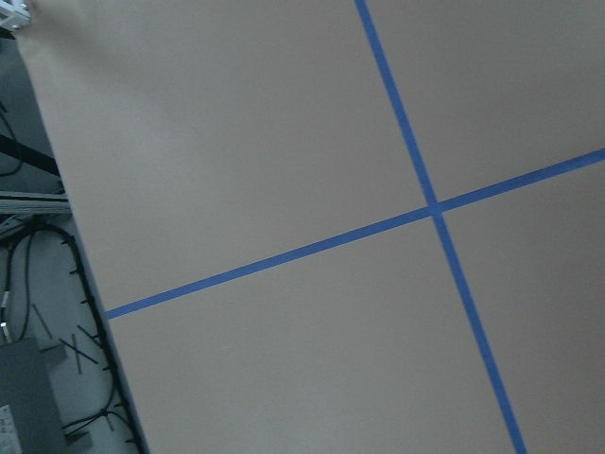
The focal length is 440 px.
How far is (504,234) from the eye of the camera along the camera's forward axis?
40.8 centimetres

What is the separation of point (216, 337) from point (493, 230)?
30.7cm

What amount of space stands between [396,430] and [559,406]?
152mm

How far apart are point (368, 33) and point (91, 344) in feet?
4.325

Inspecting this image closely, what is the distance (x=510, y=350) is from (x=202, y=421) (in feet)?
1.100

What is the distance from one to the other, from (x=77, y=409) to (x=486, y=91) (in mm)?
1503

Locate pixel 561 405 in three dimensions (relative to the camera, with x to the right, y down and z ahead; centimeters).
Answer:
(23.9, 16.2, 40.2)

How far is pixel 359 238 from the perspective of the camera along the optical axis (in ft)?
1.450

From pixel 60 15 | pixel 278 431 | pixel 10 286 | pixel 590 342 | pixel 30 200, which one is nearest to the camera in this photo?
pixel 590 342

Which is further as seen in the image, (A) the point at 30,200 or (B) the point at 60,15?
(A) the point at 30,200

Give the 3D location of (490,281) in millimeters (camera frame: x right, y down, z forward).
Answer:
(177, 49, 413)

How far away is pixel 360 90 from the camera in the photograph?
1.428ft

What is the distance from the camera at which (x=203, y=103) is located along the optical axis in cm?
47.8

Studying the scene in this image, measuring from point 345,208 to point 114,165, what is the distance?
27.4cm

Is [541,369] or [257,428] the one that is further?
[257,428]

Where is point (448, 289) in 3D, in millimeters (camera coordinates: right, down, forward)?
(141, 59, 423)

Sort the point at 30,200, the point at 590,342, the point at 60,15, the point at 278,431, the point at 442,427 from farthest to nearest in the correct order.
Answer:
the point at 30,200 → the point at 60,15 → the point at 278,431 → the point at 442,427 → the point at 590,342

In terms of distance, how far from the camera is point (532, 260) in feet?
1.323

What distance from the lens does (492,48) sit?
404 millimetres

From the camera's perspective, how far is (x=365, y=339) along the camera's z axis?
0.445 m

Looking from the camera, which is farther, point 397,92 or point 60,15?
point 60,15

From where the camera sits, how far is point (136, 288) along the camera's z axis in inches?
20.01

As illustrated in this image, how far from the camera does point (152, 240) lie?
500mm
